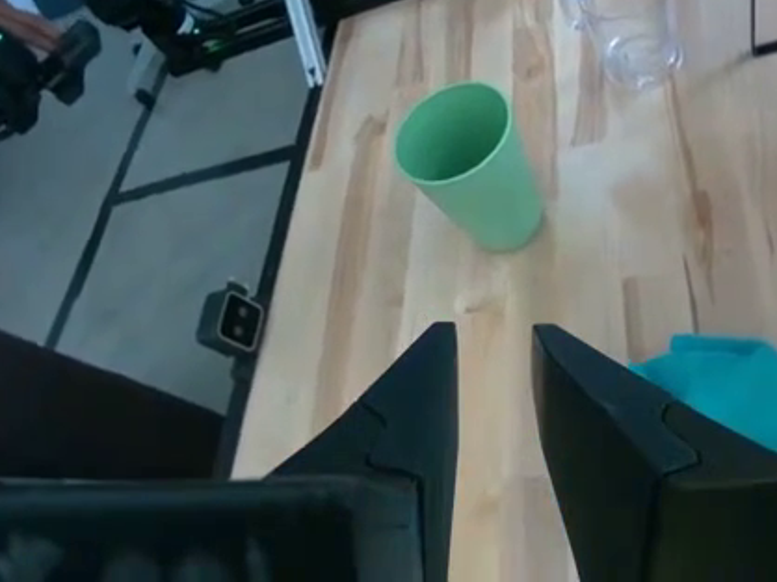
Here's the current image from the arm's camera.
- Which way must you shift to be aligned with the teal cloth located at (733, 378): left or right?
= right
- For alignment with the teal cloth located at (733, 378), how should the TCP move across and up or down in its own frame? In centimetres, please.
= 14 to the right / 12 down
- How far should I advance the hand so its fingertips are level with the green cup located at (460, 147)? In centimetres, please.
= 36
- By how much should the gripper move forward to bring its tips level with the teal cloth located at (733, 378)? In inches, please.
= 7
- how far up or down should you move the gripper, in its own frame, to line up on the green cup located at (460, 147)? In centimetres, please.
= 4 down
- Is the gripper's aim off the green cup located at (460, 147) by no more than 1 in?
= Nope
